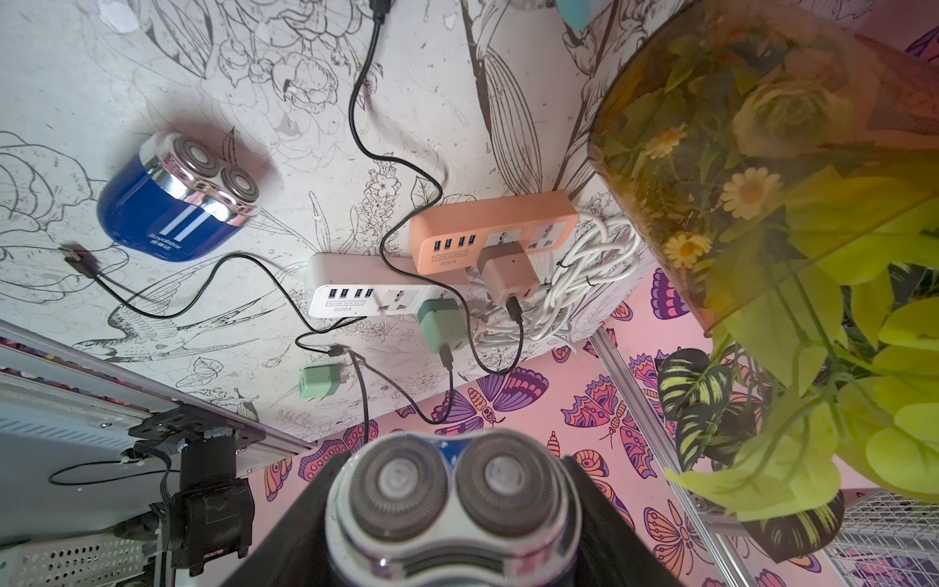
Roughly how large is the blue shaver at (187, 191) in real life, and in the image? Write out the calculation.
Real size ≈ 6.9 cm
Edge pixels: (136, 250), (218, 158)
Size in the image = √((218 - 136)² + (250 - 158)²) = 123 px
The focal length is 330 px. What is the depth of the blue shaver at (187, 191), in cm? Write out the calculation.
Distance from the camera = focal length · real size / size in the image = 330 · 6.9 / 123 = 18.5 cm
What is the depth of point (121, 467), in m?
0.46
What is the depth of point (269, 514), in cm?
69.1
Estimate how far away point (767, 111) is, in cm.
18.1
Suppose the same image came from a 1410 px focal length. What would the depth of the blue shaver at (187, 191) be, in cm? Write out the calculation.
Distance from the camera = focal length · real size / size in the image = 1410 · 6.9 / 123 = 79.1 cm
